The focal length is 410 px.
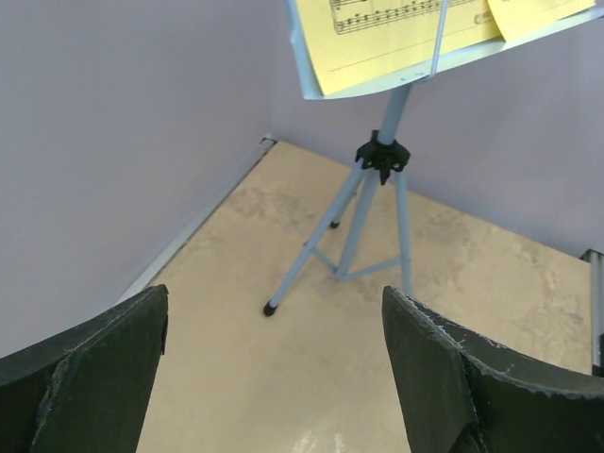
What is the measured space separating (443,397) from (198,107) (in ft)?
2.149

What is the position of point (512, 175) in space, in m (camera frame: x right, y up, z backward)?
(0.407, 0.099, -0.786)

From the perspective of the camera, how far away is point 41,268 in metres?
0.487

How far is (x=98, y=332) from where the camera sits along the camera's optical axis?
0.317ft

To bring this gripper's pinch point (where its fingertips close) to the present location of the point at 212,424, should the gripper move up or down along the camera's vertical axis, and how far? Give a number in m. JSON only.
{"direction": "down", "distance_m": 0.241}

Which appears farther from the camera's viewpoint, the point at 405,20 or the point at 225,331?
the point at 225,331

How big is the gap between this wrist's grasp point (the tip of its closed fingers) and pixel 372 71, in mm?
156

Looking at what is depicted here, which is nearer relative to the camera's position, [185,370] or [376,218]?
[185,370]

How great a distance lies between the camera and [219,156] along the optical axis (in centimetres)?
79.9

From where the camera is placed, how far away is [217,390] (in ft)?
1.871

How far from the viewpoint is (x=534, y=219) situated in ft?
2.718

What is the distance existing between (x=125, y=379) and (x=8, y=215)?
0.415 m

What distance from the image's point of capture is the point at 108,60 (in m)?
0.465

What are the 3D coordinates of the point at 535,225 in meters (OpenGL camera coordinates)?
(0.480, 0.003, -0.836)

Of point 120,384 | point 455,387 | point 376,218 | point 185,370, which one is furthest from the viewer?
point 376,218

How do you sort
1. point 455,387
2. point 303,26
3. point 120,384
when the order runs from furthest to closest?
1. point 303,26
2. point 120,384
3. point 455,387

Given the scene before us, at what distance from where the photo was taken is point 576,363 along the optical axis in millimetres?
662

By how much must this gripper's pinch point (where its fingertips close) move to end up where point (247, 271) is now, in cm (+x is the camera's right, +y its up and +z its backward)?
(-8.5, -5.3, -55.9)

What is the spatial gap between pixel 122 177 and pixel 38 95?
172 mm

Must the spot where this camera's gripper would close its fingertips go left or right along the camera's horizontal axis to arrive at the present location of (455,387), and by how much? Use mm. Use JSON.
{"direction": "right", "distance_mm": 42}

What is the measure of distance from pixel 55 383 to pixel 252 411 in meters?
0.533

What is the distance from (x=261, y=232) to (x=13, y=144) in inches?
17.22

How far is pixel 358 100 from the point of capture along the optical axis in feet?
2.722

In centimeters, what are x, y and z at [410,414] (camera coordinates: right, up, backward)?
(3.1, -5.4, -11.5)

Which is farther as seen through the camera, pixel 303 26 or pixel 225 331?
pixel 225 331

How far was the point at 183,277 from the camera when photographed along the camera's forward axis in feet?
2.245

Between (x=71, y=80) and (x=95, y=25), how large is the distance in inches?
2.56
